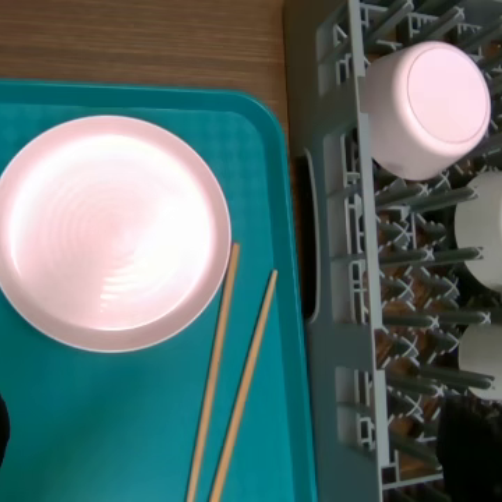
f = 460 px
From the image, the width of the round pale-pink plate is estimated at 18.7 cm.
